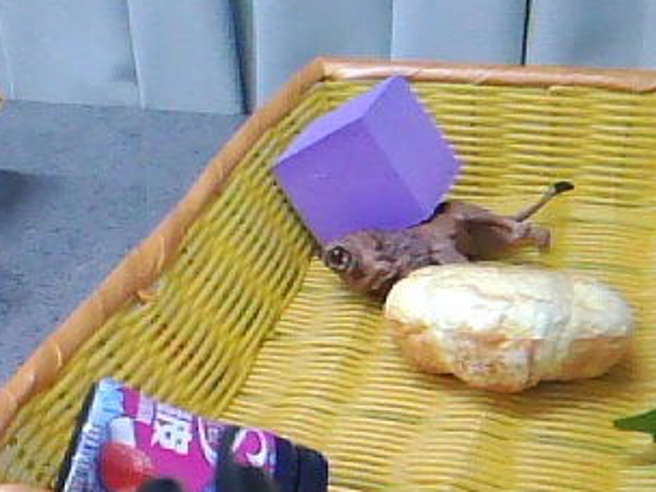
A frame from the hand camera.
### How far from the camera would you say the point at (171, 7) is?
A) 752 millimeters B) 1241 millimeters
A) 752 millimeters

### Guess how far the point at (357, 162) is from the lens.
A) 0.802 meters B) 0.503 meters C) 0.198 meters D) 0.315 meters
B) 0.503 meters

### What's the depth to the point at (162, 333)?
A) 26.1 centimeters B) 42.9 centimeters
B) 42.9 centimeters

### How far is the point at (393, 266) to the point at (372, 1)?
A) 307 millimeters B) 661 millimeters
A) 307 millimeters

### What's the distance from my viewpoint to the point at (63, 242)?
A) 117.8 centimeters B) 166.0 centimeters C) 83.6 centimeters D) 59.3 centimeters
D) 59.3 centimeters

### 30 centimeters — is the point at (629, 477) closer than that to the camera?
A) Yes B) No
B) No

